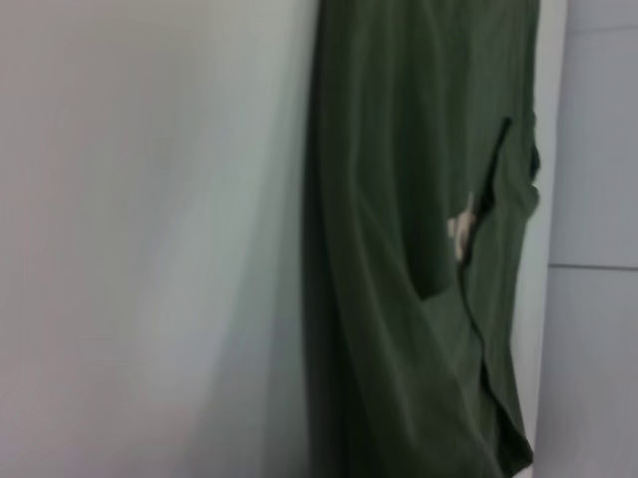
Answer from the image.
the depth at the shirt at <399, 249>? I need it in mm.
233
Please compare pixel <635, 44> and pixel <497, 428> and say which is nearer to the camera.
pixel <497, 428>
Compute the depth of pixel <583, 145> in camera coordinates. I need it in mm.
923
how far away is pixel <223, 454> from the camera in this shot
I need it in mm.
152
